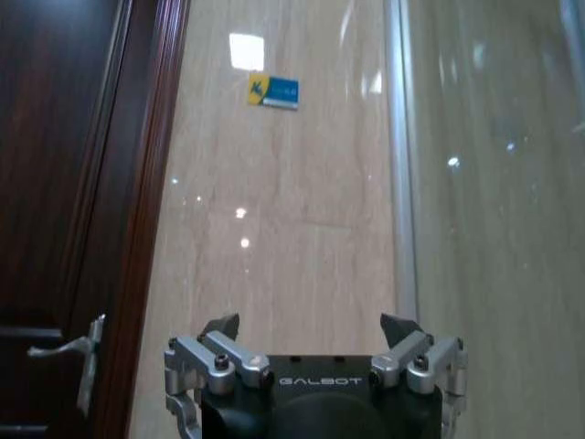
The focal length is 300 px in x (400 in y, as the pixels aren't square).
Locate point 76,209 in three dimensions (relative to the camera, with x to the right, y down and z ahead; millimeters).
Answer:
(-534, -27, 726)

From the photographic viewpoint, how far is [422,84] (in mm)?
776

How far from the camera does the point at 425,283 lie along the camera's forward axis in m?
0.653

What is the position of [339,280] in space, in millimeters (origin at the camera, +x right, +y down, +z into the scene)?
(106, 98, 696)

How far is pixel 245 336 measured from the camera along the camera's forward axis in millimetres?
646

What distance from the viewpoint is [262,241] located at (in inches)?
27.10

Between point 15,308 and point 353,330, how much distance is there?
0.761 m

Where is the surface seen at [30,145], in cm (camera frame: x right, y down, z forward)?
(-65.9, -14.7, 74.2)

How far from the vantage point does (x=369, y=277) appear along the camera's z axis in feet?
2.322

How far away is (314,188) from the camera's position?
73.3 centimetres

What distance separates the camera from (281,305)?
667 millimetres

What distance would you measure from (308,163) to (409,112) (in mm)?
290

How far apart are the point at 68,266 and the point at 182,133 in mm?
355

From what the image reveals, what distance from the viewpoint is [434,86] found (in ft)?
2.538

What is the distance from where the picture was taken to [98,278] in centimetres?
69.8

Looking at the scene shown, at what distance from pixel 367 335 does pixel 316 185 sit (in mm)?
291

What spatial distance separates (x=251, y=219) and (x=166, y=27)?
41.6 centimetres

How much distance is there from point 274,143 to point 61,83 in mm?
581
